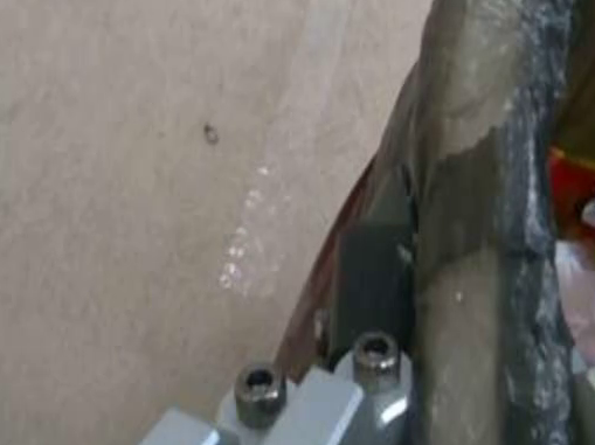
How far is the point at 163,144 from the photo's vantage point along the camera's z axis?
597mm

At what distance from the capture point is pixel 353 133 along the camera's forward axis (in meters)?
0.59

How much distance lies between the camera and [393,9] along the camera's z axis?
2.238 feet

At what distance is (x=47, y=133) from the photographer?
0.61 metres

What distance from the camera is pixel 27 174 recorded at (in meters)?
0.59

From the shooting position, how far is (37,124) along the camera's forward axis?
24.08 inches

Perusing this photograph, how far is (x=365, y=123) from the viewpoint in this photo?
60.1cm

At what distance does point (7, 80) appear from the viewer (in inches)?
25.30
